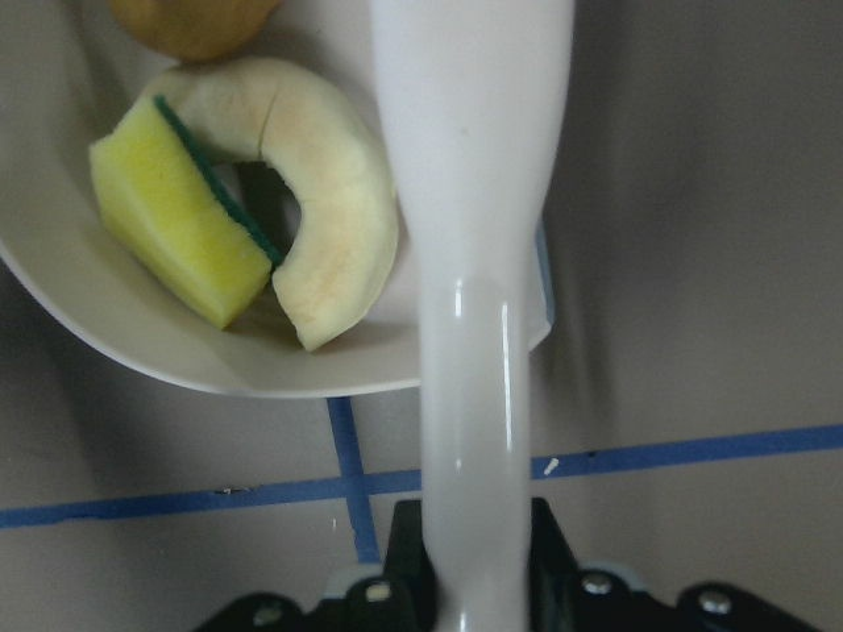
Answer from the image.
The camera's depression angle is 75 deg.
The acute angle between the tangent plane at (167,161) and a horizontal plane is 34 deg.
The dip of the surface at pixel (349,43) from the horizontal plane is 6 deg.
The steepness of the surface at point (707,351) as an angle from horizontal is 0 deg.
